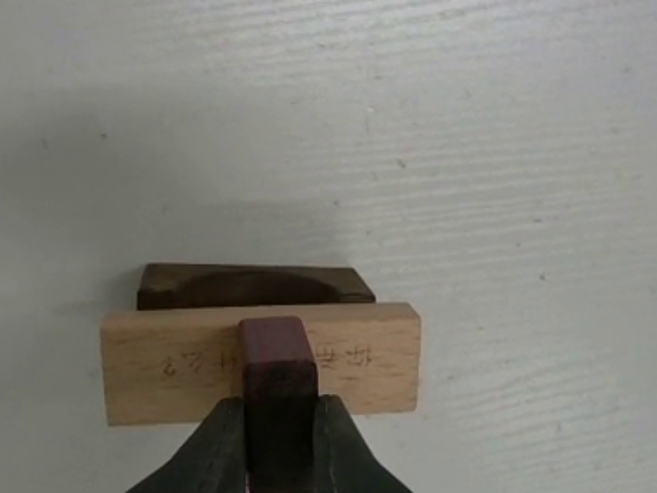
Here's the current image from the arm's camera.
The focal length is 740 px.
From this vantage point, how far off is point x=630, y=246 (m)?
0.226 m
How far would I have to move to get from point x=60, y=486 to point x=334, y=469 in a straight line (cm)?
14.8 cm
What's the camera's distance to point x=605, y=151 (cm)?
21.9 cm
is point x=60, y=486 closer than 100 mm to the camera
no
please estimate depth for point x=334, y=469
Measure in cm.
9.9 cm
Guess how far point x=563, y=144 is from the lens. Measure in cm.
21.6 cm
